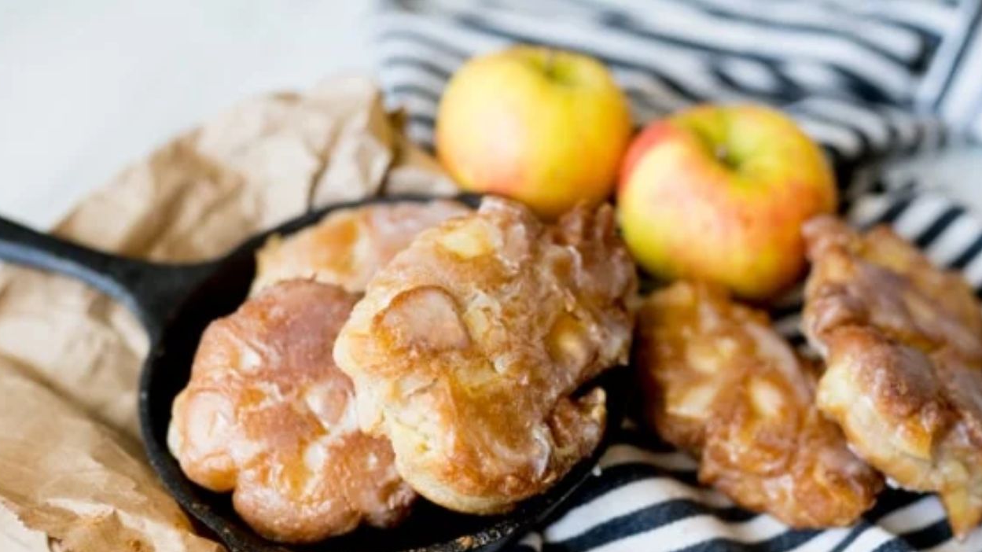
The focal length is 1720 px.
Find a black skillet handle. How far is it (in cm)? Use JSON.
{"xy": [51, 257], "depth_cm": 57.5}
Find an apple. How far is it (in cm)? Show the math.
Position in the image: (722, 198)
Edge pixels: (617, 198), (836, 193)
Apparent size = √((836 - 617)² + (198 - 193)²) = 219 px
Real size ≈ 7.6 cm
Depth = focal length · real size / apparent size = 1720 · 7.6 / 219 = 59.7 cm
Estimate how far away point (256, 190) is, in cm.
62.9
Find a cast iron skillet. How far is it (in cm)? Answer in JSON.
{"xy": [171, 366], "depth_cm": 55.9}
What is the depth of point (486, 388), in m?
0.491
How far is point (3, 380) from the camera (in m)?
0.563
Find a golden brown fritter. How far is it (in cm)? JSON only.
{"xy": [907, 369], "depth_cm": 52.4}
